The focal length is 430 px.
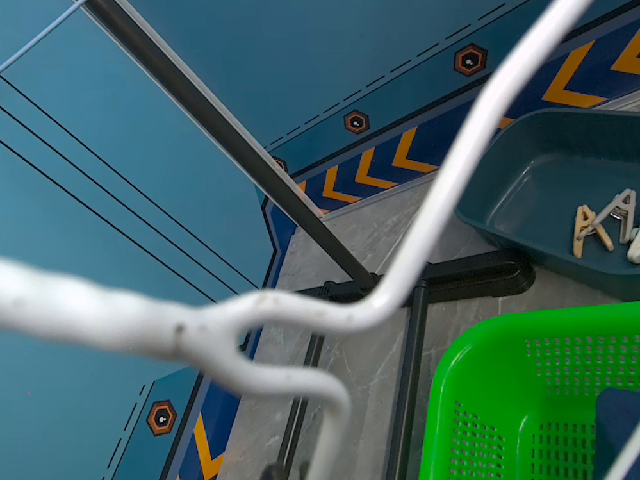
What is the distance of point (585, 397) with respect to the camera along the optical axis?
378mm

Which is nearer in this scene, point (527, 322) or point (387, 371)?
point (527, 322)

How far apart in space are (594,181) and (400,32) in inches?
12.22

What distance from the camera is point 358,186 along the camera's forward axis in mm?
856

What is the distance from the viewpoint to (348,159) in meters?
0.812

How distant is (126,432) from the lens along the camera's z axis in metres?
0.556

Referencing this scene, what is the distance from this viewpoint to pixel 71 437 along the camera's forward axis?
1.656 feet

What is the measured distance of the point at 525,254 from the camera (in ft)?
1.559

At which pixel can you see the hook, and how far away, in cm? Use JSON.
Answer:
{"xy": [321, 476], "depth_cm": 7.0}

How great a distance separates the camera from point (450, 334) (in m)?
0.514

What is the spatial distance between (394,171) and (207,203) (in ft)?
1.143

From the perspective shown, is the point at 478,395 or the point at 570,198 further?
the point at 570,198

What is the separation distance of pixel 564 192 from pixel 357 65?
0.337m

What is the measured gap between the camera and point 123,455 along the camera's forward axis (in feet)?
1.795

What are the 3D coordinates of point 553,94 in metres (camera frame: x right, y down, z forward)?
(0.330, -0.194, 0.635)

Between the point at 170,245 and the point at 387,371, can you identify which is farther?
the point at 170,245

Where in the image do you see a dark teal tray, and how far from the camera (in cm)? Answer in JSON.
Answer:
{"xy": [558, 165], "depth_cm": 55.1}

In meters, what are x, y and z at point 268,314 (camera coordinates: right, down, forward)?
(-0.008, 0.011, 0.067)

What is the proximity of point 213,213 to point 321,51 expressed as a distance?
1.027ft
